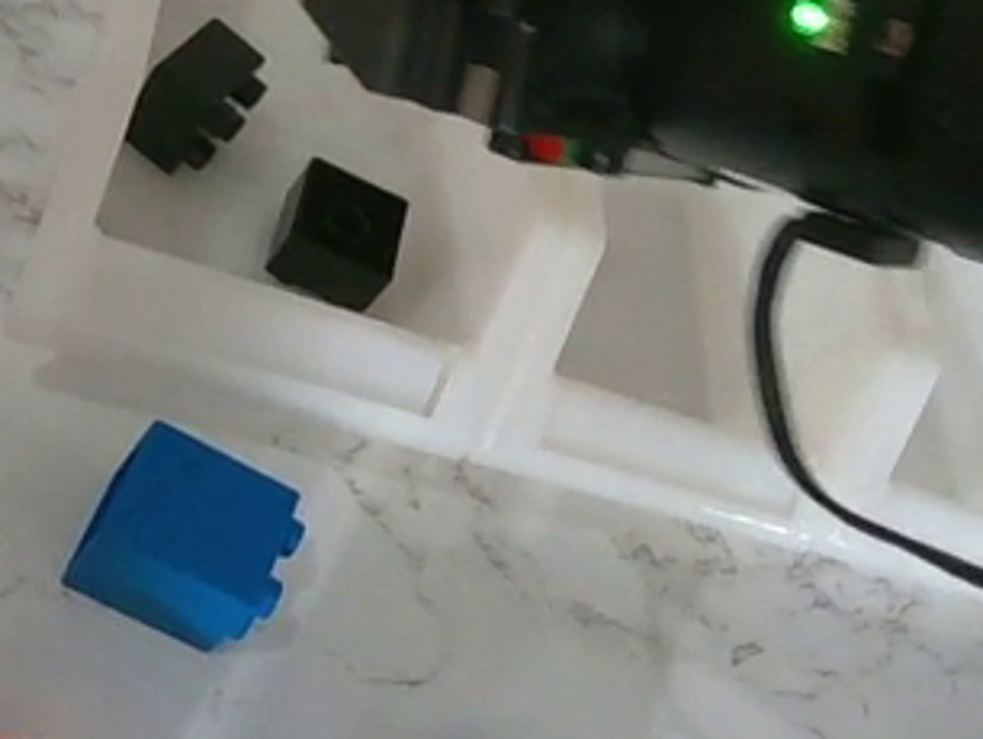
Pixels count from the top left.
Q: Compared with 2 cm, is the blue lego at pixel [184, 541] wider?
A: Yes.
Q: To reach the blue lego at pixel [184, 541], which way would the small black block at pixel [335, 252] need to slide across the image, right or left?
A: Left.
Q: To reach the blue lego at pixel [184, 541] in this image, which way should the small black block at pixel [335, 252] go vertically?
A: Down.
